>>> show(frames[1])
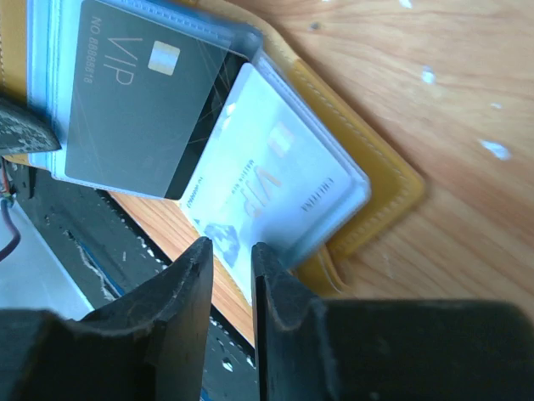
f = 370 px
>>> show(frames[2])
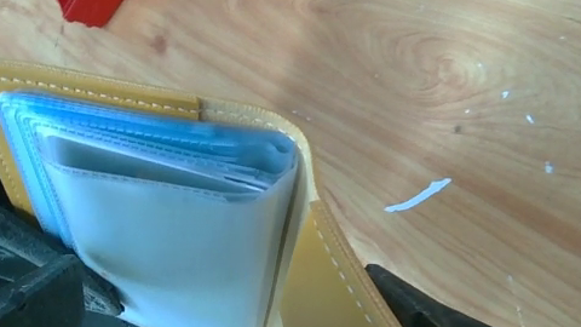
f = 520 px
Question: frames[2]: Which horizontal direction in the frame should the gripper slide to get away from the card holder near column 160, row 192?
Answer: right

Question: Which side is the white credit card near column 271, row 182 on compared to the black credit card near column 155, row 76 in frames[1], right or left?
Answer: right

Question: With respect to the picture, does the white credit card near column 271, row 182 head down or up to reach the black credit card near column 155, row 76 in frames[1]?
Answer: up

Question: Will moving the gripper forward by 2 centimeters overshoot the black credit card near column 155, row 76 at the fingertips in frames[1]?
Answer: No.

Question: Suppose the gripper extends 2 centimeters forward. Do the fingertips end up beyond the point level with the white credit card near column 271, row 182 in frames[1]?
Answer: Yes.

